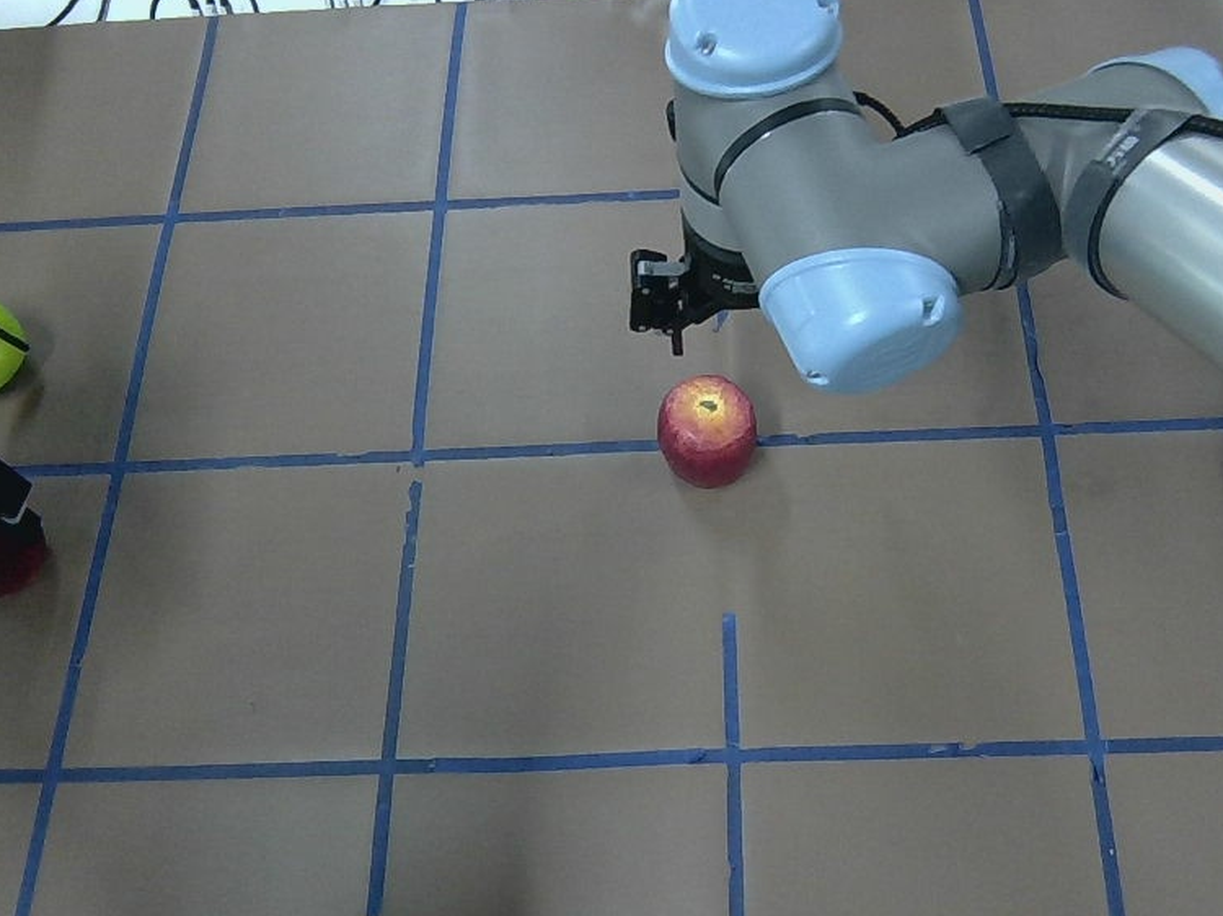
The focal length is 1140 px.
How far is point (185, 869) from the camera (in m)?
0.773
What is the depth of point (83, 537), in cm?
87.6
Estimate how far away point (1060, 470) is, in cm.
86.1
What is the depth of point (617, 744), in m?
0.793
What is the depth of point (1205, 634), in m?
0.802
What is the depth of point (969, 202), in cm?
47.5
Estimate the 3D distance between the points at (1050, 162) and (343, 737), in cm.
60.7
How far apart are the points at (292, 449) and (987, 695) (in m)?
0.562
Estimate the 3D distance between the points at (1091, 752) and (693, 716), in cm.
27.2
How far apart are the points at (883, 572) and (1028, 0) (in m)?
0.572
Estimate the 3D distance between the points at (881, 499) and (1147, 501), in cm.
19.6
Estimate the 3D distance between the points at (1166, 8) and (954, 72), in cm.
20.7
